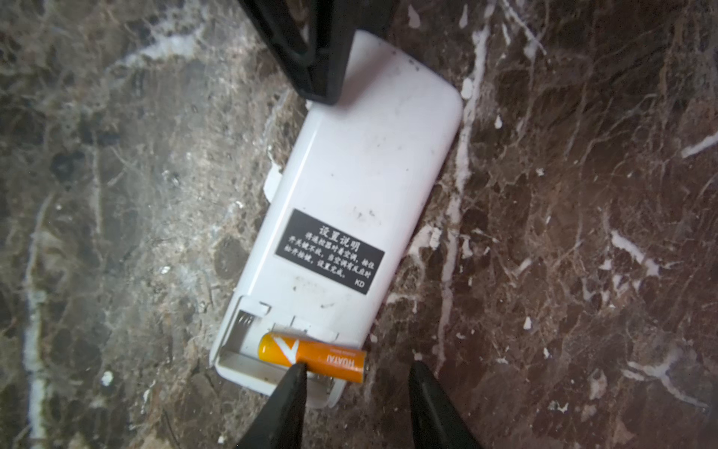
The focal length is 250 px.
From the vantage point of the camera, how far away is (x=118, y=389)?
0.343 feet

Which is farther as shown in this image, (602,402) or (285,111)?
(602,402)

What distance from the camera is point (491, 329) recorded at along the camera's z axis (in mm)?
127

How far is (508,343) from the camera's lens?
0.423ft

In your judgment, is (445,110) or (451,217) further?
(451,217)

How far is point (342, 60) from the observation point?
0.067m

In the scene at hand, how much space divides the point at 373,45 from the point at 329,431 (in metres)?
0.154

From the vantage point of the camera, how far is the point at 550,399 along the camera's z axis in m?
0.136

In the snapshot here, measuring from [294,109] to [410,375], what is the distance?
10.3 cm

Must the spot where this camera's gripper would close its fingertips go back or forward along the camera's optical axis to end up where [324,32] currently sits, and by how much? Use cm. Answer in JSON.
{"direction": "back", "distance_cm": 3.2}

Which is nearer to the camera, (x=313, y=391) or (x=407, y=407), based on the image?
(x=313, y=391)

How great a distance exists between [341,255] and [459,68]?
0.307ft

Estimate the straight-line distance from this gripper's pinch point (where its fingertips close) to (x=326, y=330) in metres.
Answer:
0.019

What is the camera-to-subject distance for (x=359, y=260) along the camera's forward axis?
0.311ft

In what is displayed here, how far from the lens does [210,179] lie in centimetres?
10.2

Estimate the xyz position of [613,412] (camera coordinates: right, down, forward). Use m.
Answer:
(0.148, 0.096, 0.143)

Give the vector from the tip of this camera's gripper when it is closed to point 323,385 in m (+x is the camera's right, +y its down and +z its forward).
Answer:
(-0.012, 0.006, 0.006)

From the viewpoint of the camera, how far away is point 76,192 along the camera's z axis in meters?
0.096

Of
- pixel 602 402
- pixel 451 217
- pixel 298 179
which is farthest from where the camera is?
pixel 602 402

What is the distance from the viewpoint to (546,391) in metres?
0.135

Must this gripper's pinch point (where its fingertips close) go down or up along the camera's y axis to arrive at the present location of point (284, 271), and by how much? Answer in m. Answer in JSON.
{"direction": "up", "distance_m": 0.038}

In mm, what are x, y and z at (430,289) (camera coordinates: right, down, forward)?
(36, 25, 120)

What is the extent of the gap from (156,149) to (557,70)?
0.586 ft

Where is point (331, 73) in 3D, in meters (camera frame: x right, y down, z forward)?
(-0.007, -0.042, 0.071)

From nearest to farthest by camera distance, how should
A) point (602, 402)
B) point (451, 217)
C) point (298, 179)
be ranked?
1. point (298, 179)
2. point (451, 217)
3. point (602, 402)

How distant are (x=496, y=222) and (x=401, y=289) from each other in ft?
0.182

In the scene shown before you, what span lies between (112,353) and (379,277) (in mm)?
114
